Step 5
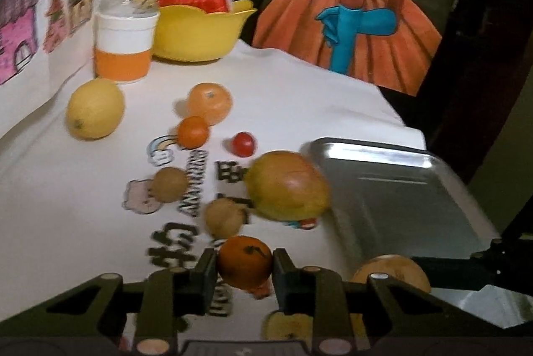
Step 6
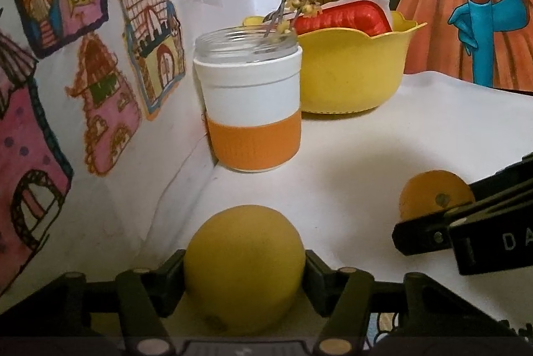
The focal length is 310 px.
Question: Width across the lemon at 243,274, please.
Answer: 2.0 inches

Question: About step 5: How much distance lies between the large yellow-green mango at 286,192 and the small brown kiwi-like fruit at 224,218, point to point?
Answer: 1.9 inches

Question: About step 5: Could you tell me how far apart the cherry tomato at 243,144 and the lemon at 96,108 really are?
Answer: 5.6 inches

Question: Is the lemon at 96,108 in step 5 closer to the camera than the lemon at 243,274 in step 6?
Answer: no

